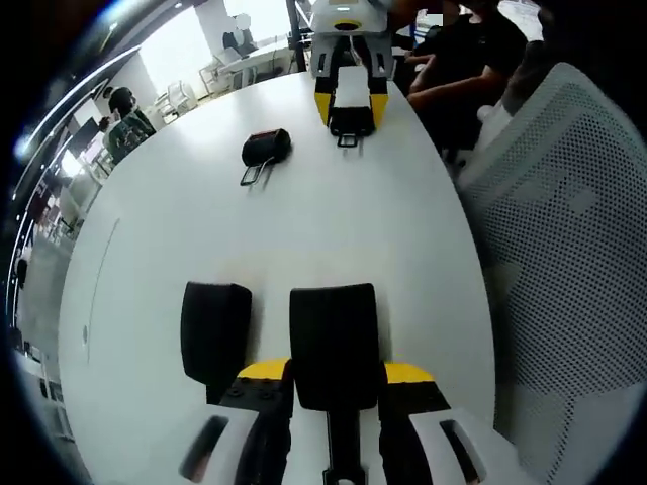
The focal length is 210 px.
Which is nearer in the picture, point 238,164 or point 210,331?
point 210,331

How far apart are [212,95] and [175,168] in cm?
393.1

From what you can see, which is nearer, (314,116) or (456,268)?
(456,268)

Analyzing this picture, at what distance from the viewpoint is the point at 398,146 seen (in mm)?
211

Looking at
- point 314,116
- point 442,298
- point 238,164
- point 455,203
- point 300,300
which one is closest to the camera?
point 300,300

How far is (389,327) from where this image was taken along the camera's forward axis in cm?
13.6

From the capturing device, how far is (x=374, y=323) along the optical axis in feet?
0.360

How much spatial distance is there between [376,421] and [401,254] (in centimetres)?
12.4

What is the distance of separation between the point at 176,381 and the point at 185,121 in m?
0.559

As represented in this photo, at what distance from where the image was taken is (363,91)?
0.288 m

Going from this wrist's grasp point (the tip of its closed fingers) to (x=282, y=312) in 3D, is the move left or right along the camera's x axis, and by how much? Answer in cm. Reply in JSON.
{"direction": "left", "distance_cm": 4.0}

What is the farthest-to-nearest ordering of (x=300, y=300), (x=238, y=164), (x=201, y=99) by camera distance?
(x=201, y=99)
(x=238, y=164)
(x=300, y=300)

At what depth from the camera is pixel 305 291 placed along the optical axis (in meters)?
0.118

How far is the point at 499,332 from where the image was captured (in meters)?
0.131

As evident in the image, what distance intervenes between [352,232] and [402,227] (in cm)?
4.2

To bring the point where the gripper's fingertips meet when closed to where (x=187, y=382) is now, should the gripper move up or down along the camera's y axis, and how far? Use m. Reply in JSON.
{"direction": "down", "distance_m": 0.050}

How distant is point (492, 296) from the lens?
0.145 m

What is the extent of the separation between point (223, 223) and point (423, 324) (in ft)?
0.642

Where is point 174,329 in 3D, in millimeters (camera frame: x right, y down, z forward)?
(-147, 68, 150)

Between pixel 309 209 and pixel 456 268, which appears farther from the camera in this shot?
pixel 309 209

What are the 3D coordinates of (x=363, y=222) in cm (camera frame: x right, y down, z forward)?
(2.5, -2.8, 17.2)

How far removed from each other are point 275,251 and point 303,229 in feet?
0.096

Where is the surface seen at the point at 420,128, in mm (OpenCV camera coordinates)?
(113, -166, 225)

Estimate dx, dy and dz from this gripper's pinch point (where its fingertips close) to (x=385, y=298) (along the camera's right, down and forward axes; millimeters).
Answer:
(33, -29, 29)

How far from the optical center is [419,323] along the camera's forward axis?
0.134 meters

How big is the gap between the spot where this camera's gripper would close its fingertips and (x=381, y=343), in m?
0.033

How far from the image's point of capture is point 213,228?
0.621 ft
